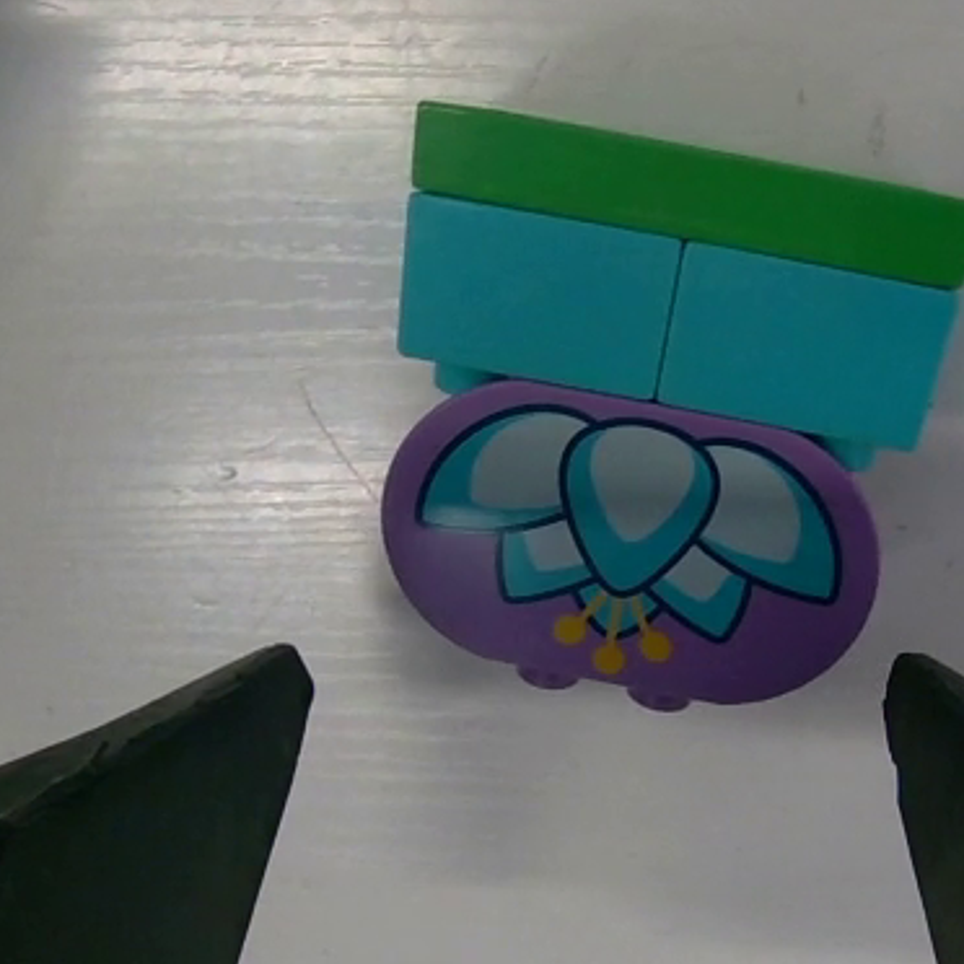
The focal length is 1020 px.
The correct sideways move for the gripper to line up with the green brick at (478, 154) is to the left.
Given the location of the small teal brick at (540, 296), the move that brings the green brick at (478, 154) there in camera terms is 0.7 centimetres to the right, 1.5 centimetres down and 0.5 centimetres forward.
